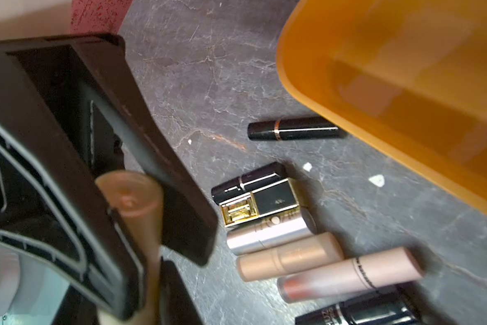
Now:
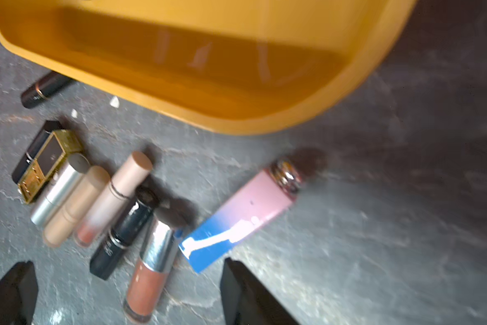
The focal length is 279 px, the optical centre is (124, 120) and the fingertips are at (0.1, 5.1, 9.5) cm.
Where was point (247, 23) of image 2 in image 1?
out of view
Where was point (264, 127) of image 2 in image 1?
out of view
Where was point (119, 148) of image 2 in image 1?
[367, 229]
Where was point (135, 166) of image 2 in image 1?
[408, 265]
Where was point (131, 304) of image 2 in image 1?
out of view
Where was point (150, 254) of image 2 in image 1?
out of view
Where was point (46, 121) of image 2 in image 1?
[271, 160]
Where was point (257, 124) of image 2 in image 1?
out of view
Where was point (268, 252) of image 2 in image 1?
out of view
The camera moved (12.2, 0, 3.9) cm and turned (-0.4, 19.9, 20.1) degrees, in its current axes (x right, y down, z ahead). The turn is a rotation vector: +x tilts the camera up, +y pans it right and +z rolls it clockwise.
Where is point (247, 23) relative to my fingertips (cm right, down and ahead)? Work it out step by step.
Match in image 1: out of view, so can't triangulate
Depth ≈ 16.4 cm
Right of the camera ≈ 7.2 cm
Down from the camera ≈ -5.3 cm
Offset = (right, down, depth) − fingertips = (7.2, -5.3, 16.4) − (0.1, 5.1, 9.5) = (7.1, -10.4, 6.9) cm
Between the fingers? no
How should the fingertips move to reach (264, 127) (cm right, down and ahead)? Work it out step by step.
Match in image 1: out of view, so can't triangulate
Depth ≈ 10.2 cm
Right of the camera = (x − centre x) × depth ÷ focal length = (264 − 124) × 10.2 ÷ 279 = 5.1 cm
Down from the camera = (y − centre y) × depth ÷ focal length = (127 − 120) × 10.2 ÷ 279 = 0.3 cm
Offset = (right, down, depth) − fingertips = (5.1, 0.3, 10.2) − (0.1, 5.1, 9.5) = (5.0, -4.8, 0.7) cm
Between the fingers? no
